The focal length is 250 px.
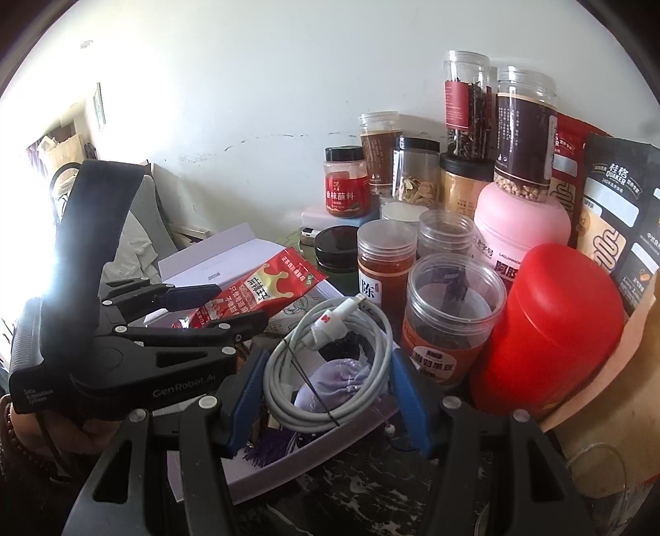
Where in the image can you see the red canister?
(553, 330)

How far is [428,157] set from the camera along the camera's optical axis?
0.259m

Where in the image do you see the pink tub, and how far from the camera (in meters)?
(519, 230), 0.167 meters

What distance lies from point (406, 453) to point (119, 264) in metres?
0.953

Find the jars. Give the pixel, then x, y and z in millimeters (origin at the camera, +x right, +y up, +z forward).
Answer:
[449, 317], at (85, -23, 163)

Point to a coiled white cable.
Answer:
(330, 366)

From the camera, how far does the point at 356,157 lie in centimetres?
33.8

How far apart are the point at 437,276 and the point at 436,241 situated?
0.032 metres

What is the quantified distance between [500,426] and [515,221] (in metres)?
0.180

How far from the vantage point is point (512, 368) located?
0.147 m

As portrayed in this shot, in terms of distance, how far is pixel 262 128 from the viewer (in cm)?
44.3

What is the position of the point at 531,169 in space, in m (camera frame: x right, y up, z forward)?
(0.171, 0.098, 0.146)

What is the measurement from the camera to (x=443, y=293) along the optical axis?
9.36 inches

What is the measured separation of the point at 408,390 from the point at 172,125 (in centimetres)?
94.3

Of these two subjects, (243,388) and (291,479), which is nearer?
(243,388)

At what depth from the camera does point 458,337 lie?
168 mm

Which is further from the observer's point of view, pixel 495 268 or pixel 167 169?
pixel 167 169

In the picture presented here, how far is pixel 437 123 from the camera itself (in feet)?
0.908

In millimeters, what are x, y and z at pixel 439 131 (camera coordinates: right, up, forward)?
(154, 214, 282)

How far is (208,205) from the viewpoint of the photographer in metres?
0.722

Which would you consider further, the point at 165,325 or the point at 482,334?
the point at 165,325
